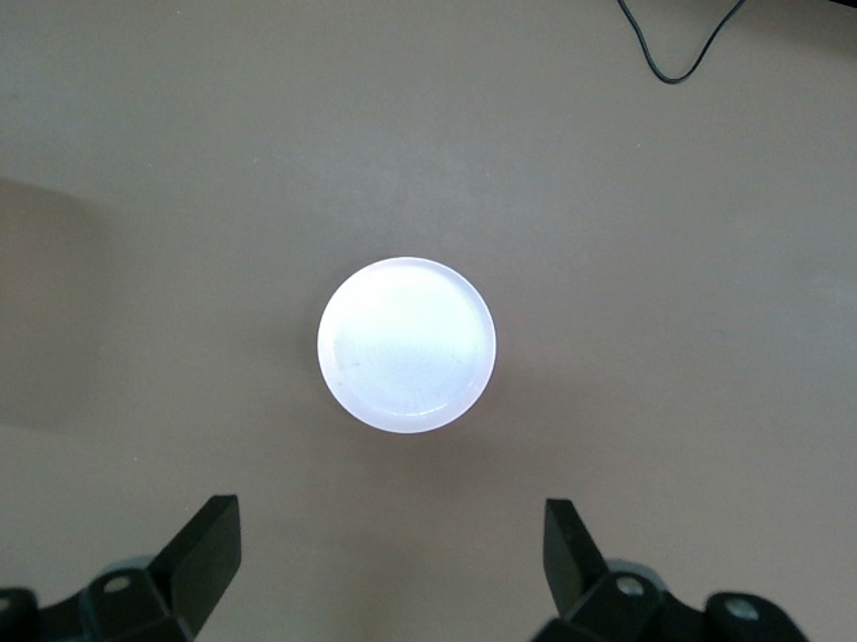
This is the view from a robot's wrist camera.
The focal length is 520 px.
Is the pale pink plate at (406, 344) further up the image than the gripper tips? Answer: Yes
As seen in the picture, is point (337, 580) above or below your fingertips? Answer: Below
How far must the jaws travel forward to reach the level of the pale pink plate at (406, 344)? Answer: About 39.3 cm
